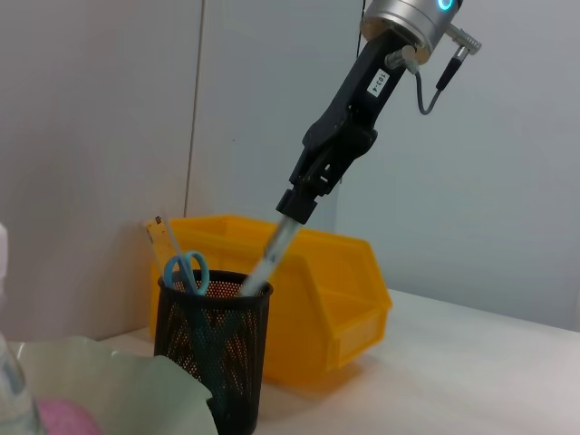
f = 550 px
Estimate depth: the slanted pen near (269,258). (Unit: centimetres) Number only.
40.9
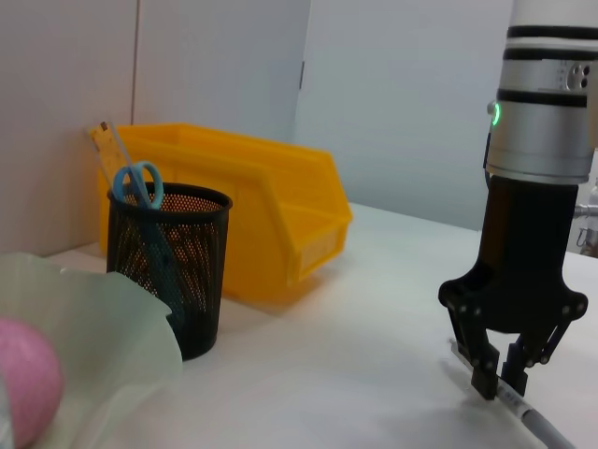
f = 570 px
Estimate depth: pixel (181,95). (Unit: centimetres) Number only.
65.3
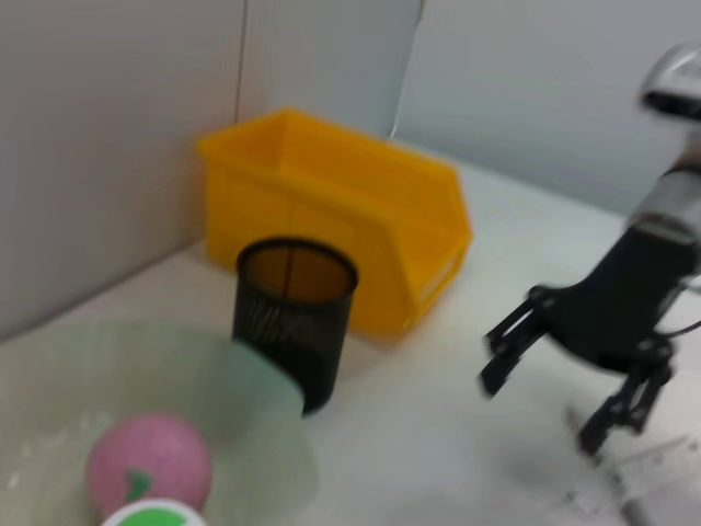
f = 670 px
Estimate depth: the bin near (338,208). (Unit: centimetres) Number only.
50.8
